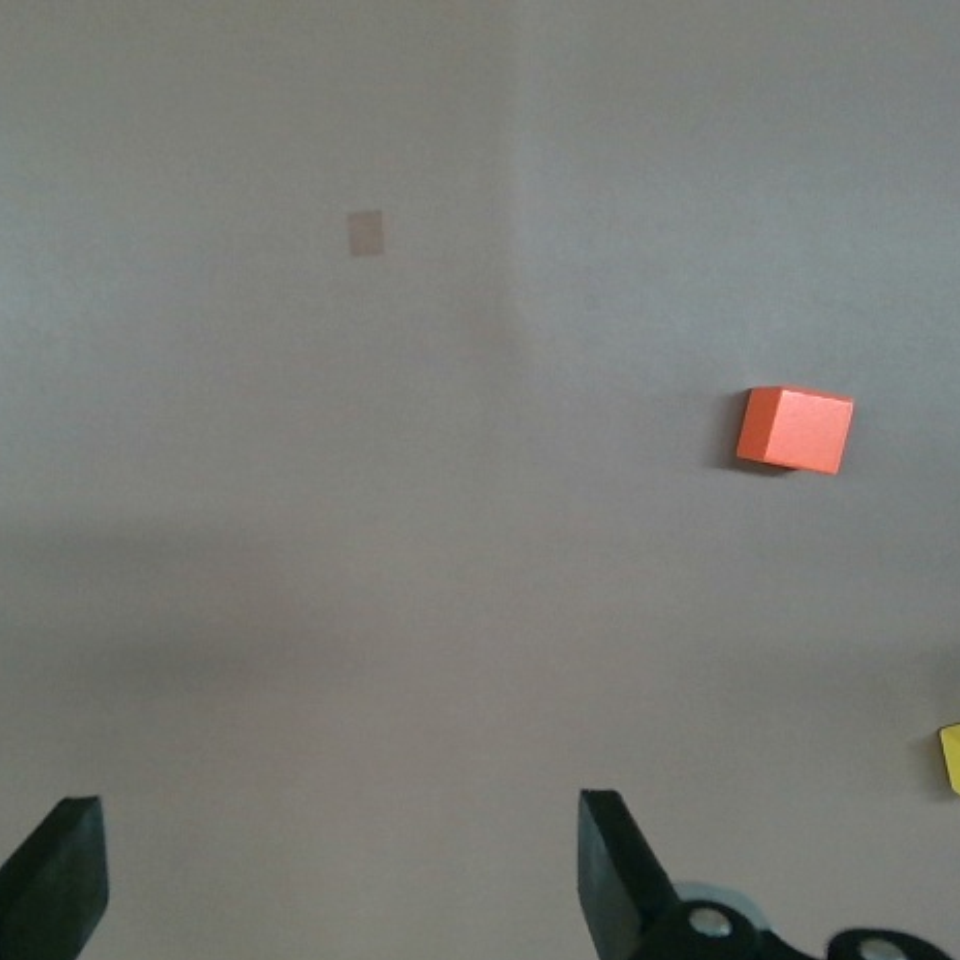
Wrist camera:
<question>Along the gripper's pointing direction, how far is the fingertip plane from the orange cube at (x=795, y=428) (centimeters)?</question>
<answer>around 35 centimeters</answer>
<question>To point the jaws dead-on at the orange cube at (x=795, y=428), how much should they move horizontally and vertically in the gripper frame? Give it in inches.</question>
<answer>right 10 inches and up 3 inches</answer>
